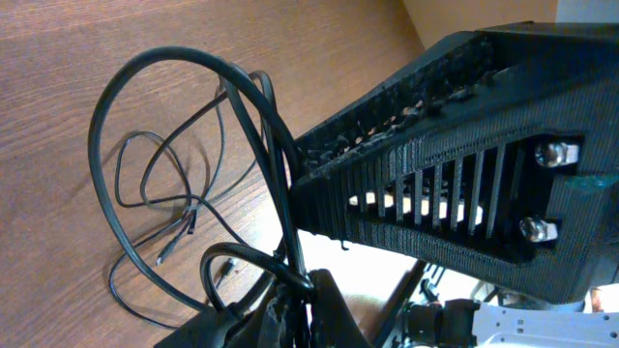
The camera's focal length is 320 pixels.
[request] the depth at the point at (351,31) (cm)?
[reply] ~65.7 cm
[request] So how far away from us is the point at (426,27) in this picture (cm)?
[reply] ~82.0 cm
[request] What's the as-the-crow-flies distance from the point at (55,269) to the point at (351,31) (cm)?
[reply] ~62.5 cm
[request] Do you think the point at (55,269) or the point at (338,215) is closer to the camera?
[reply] the point at (338,215)
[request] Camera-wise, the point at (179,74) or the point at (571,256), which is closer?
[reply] the point at (571,256)
